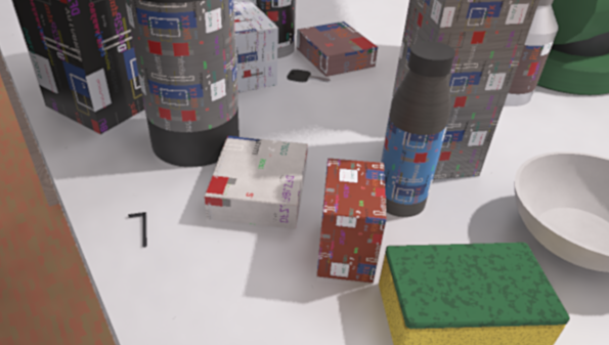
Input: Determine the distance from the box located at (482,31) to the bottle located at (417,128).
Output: 8.7 centimeters.
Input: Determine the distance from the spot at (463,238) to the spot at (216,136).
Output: 22.8 centimeters.
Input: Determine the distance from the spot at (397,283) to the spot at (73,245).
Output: 109.1 centimeters.
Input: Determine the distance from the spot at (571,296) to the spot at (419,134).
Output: 15.7 centimeters.
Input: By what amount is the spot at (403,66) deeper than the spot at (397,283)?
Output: 12.8 centimeters.
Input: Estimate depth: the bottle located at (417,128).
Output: 37.4 centimeters.
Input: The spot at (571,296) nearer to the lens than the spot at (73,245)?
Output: Yes.
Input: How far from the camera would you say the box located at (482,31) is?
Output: 38.3 centimeters.
